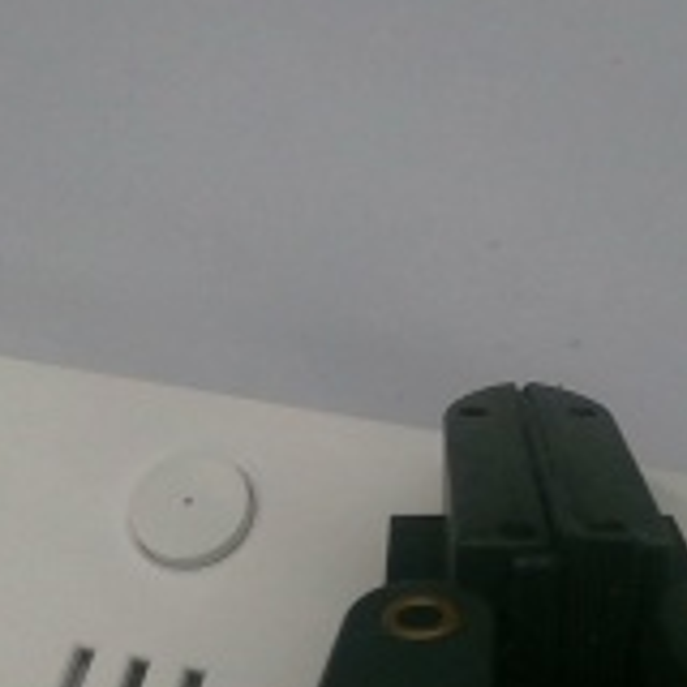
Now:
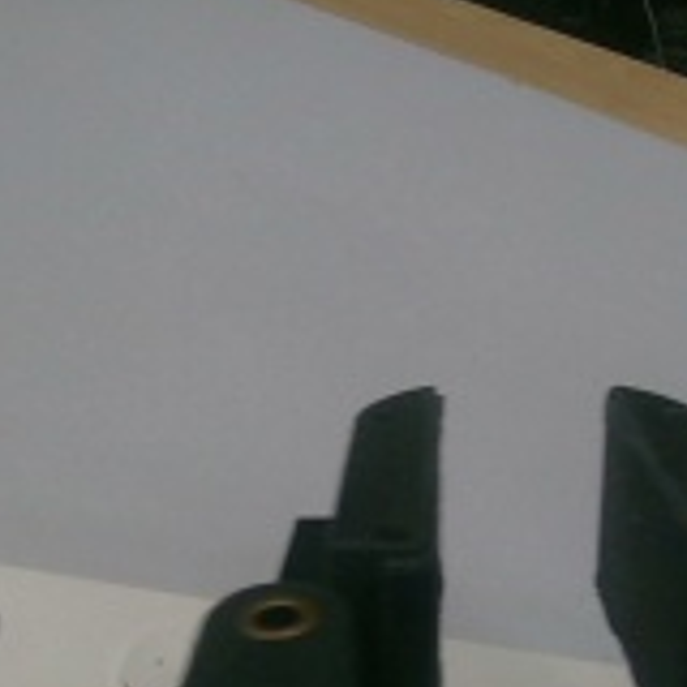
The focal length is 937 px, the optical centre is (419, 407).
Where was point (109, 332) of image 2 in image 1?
[104, 26]
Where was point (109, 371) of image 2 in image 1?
[105, 79]
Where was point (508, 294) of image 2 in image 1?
out of view
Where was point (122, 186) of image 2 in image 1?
out of view
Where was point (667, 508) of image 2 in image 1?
on the gripper
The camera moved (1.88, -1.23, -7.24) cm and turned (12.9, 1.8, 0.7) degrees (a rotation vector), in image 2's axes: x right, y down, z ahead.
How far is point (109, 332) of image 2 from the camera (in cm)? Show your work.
Same point in image 1: (104, 26)
Lens distortion: small
Corrected for the turn = (104, 26) rotated by (-12.9, -1.8, -0.7) degrees = (88, 256)
Disparity in y = 256 - 332 = -76 px
Pixels from centre = 256 - 407 = -151 px
Depth = (focal length · move down - pixels from centre · move ahead) / disparity = (937 · (-1.23) - (-151) · (-7.24)) / (-76) = (-1152.51 - 1093.24) / (-76) = -2245.75 / (-76) = 29.5 cm
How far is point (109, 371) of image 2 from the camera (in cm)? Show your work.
Same point in image 1: (105, 79)
Lens distortion: small
Corrected for the turn = (105, 79) rotated by (-12.9, -1.8, -0.7) degrees = (86, 304)
Disparity in y = 304 - 371 = -67 px
Pixels from centre = 304 - 407 = -103 px
Depth = (focal length · move down - pixels from centre · move ahead) / disparity = (937 · (-1.23) - (-103) · (-7.24)) / (-67) = (-1152.51 - 745.72) / (-67) = -1898.23 / (-67) = 28.3 cm
